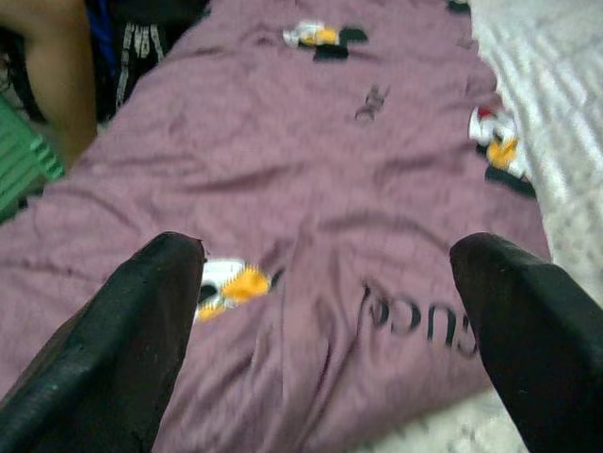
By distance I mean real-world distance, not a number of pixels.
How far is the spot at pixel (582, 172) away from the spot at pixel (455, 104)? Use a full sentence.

The distance separating the spot at pixel (582, 172) and the spot at pixel (455, 104) is roughly 14.9 centimetres.

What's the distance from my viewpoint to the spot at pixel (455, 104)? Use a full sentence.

The camera sees the spot at pixel (455, 104) at a depth of 44.7 centimetres.

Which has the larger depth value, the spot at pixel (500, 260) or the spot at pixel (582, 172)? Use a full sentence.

As for the spot at pixel (500, 260) and the spot at pixel (582, 172), the farther away is the spot at pixel (582, 172).

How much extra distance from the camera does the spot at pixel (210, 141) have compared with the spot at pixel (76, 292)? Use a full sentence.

Relative to the spot at pixel (76, 292), the spot at pixel (210, 141) is further back by 13.9 centimetres.

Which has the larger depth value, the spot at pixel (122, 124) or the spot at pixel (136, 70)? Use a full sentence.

Of the spot at pixel (122, 124) and the spot at pixel (136, 70), the one farther from the camera is the spot at pixel (136, 70).

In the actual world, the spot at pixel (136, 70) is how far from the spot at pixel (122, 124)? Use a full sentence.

Measured point to point, the spot at pixel (136, 70) and the spot at pixel (122, 124) are 65.4 centimetres apart.

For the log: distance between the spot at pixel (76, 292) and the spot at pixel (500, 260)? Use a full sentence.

The 3D distance between the spot at pixel (76, 292) and the spot at pixel (500, 260) comes to 30.5 centimetres.

